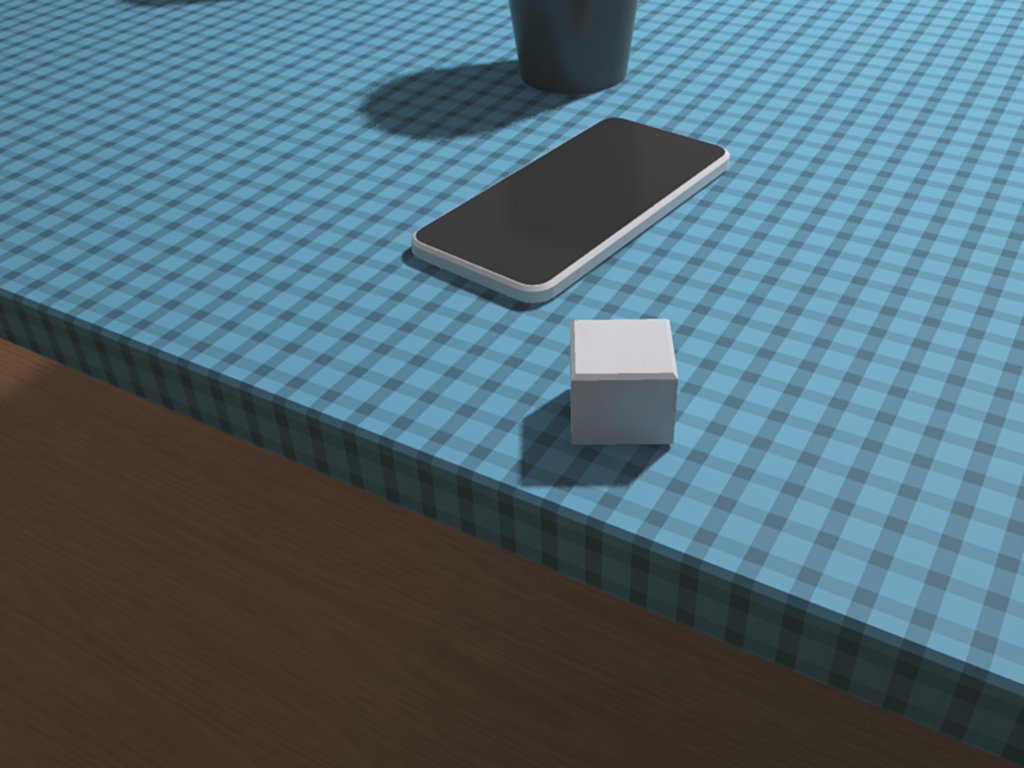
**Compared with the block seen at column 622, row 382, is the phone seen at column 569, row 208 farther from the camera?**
Yes

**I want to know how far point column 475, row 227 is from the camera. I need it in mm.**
422 millimeters

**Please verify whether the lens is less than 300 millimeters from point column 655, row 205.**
No

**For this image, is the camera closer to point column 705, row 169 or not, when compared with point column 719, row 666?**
Yes

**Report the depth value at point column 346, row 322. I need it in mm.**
387 millimeters

